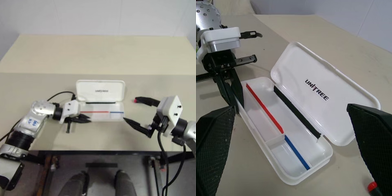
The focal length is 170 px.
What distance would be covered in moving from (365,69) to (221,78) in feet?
1.329

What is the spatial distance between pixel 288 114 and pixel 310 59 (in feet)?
0.344

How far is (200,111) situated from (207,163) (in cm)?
22.4

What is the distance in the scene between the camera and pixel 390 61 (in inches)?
22.88

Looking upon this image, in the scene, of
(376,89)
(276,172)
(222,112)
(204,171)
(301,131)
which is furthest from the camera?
(376,89)

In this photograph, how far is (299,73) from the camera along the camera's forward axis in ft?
0.996

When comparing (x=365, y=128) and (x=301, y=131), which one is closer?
(x=365, y=128)

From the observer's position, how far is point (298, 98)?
29.9 cm

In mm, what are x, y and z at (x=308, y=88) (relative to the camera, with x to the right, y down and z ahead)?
(26, -17, 290)

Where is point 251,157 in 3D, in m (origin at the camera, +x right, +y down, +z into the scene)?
(-0.059, 0.083, 0.223)

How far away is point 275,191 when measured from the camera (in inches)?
7.74

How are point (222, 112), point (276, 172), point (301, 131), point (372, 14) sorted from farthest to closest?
point (372, 14)
point (301, 131)
point (276, 172)
point (222, 112)

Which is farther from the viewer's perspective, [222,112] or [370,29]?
[370,29]

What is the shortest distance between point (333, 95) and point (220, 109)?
0.205 meters

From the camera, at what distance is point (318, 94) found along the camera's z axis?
11.01 inches

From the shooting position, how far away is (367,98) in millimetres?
236

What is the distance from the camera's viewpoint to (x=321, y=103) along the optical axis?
0.899 feet

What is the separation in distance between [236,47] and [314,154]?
0.626 ft

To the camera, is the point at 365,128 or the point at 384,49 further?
the point at 384,49

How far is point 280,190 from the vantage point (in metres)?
0.199

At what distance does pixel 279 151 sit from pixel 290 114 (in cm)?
7.4

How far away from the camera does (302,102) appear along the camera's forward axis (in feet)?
0.961

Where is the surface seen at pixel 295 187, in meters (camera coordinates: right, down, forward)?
(0.001, 0.112, 0.206)
